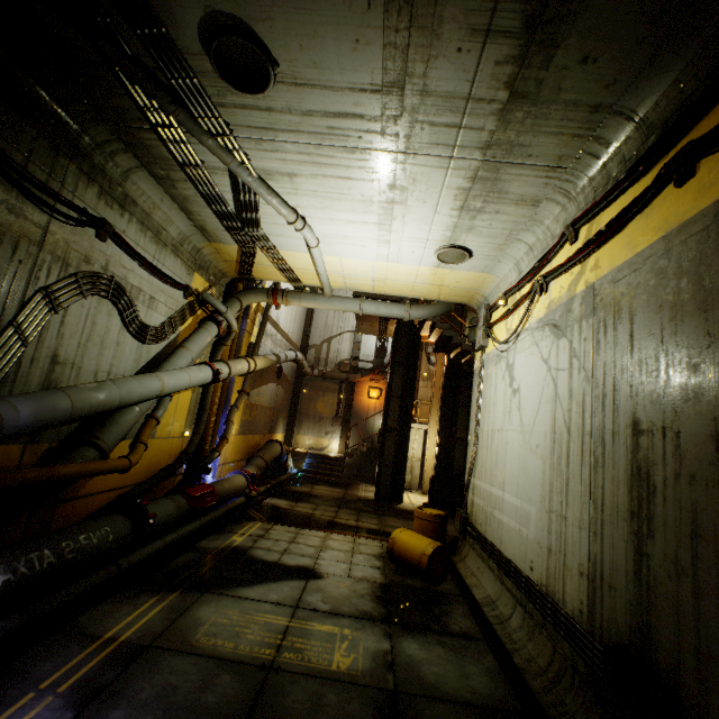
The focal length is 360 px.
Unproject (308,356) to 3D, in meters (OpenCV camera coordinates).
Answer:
(-3.33, -0.18, 23.45)

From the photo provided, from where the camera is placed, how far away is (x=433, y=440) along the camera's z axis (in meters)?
19.6

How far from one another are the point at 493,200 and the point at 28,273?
24.6ft

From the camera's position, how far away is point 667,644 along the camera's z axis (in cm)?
316

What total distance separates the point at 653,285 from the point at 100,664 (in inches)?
288

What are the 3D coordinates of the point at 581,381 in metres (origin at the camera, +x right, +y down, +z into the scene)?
(3.11, 0.31, 5.04)

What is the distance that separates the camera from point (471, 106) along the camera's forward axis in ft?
15.2

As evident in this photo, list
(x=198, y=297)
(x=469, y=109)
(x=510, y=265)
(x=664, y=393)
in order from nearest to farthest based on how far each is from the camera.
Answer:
(x=664, y=393) < (x=469, y=109) < (x=510, y=265) < (x=198, y=297)

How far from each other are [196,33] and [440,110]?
309 centimetres

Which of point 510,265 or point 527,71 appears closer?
point 527,71

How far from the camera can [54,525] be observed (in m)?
6.34

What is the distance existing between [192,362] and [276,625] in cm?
659

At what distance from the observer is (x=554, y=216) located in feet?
20.8

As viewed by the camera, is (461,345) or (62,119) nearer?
(62,119)

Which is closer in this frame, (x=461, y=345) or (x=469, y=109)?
(x=469, y=109)

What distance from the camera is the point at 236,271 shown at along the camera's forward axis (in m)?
11.2

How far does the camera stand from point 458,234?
7.54m

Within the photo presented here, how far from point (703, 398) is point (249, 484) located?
1127cm

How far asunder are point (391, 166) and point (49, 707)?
768 cm

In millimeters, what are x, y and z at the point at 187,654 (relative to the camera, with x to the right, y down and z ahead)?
(-2065, 3531, 4305)

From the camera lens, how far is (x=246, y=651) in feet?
14.8

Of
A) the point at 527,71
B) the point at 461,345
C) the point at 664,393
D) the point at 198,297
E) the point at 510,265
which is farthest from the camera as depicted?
the point at 461,345

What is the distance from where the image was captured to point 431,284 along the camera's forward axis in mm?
10203
